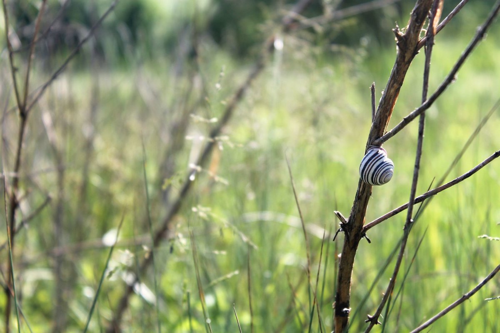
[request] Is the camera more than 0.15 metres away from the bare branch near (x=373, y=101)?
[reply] Yes.
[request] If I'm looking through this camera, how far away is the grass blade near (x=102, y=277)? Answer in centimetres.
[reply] Looks like 45.6 centimetres.
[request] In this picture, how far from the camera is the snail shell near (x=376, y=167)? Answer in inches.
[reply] That's 14.3 inches.
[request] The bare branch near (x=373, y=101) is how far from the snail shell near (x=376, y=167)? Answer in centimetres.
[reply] The distance is about 3.6 centimetres.
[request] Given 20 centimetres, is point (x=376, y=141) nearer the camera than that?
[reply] No.
